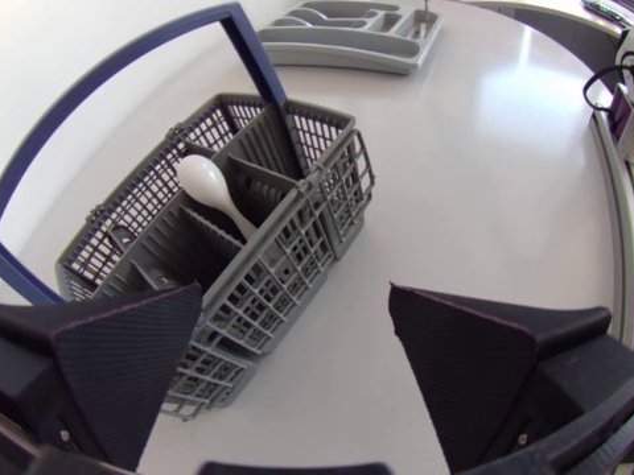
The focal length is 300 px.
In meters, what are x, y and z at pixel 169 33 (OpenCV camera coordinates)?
(-0.079, -0.110, 0.120)

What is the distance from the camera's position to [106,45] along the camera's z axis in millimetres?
435

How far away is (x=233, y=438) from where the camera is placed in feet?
0.64

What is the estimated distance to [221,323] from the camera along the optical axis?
0.15 m

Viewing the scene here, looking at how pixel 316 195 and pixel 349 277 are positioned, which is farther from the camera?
pixel 349 277

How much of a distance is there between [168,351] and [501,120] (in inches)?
16.37

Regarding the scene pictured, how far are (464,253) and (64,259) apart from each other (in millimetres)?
336

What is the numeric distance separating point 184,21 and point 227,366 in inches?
8.55

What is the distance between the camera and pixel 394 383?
20.2 cm

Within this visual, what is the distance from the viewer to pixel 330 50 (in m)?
0.41

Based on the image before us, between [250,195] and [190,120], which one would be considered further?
[190,120]

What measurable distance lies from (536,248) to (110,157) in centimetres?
68.4

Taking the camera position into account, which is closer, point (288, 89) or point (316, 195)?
point (316, 195)

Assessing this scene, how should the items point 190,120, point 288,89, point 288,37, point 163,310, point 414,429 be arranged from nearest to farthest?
point 163,310, point 414,429, point 190,120, point 288,89, point 288,37

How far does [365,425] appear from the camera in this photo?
7.42 inches

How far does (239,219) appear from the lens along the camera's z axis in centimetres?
20.8

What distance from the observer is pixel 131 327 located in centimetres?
5.8

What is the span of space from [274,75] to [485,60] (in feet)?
1.42

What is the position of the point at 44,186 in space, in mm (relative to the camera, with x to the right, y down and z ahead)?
(-570, -95, 428)

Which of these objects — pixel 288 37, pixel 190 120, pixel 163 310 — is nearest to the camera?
pixel 163 310

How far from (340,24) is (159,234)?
61.5 centimetres

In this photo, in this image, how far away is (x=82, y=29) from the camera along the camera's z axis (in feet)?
1.20

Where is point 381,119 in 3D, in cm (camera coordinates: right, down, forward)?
(8.4, -14.9, 35.6)
